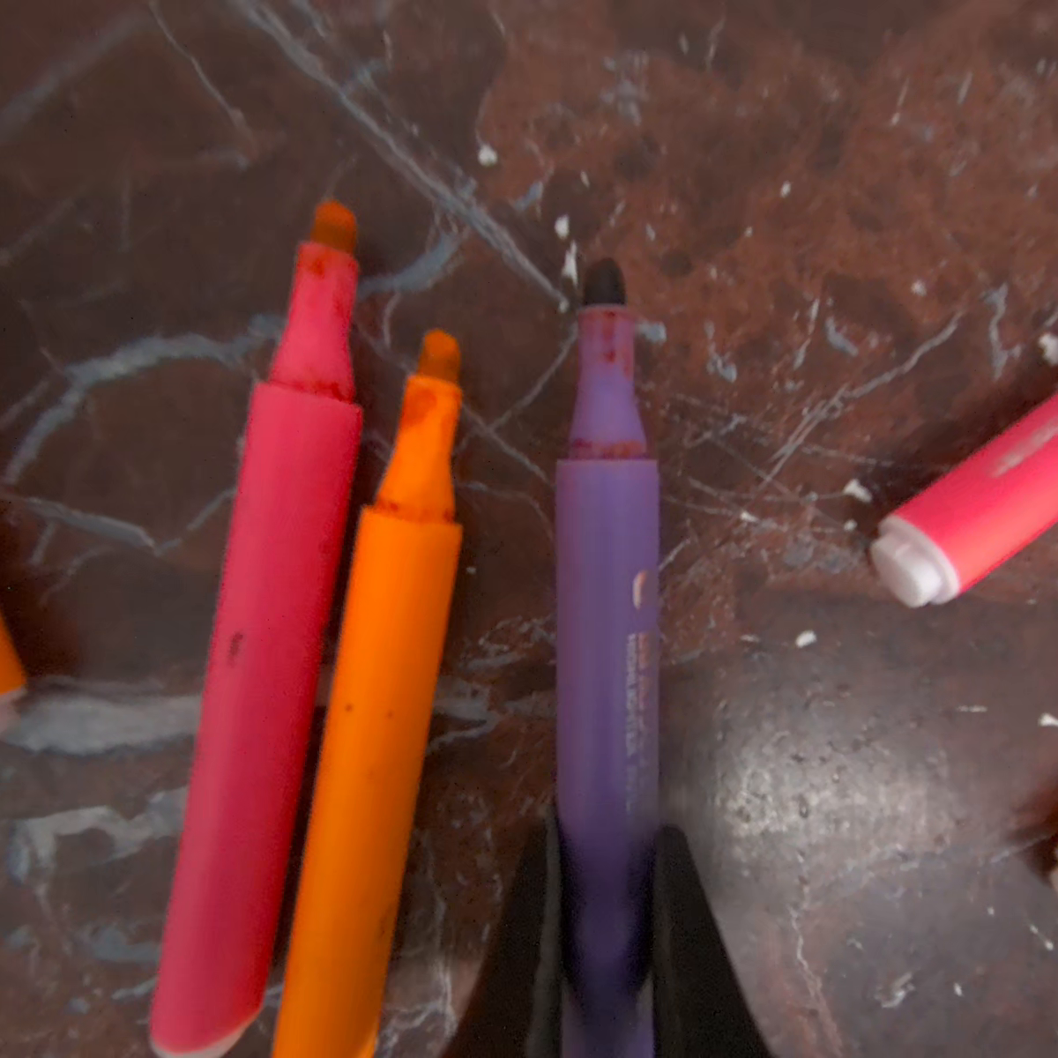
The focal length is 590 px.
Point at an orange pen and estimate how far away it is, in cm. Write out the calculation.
Position in the image: (405, 560)
Edge pixels: (331, 690), (432, 707)
Size in the image = √((432 − 331)² + (707 − 690)²) = 102 px
Real size ≈ 1.5 cm
Depth = focal length × real size ÷ size in the image = 590 × 1.5 ÷ 102 = 8.7 cm
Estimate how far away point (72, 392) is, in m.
0.093
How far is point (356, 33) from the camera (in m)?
0.092
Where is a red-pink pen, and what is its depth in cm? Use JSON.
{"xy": [305, 416], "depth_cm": 8.3}
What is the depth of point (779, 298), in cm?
9.9
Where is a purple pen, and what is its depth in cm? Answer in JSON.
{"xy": [599, 850], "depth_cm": 8.2}
